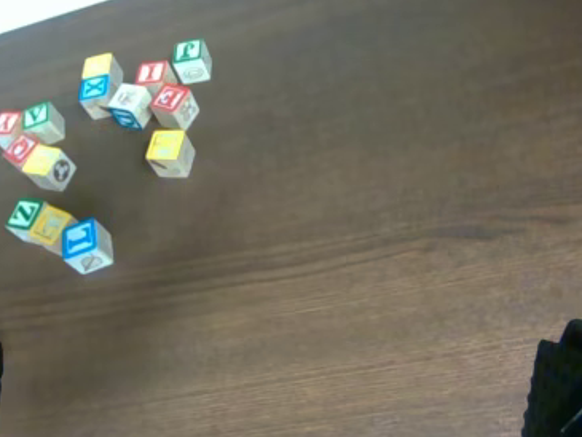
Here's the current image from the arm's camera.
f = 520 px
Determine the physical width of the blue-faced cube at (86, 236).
0.040m

